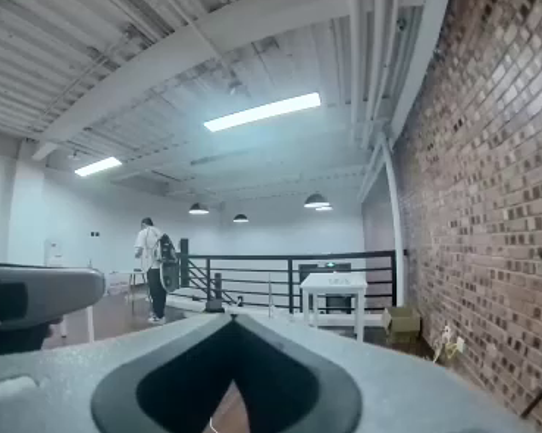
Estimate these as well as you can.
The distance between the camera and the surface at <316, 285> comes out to 209 cm.
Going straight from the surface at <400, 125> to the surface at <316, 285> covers 210 cm.
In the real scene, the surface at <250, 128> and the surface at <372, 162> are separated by 236 cm, point to point.
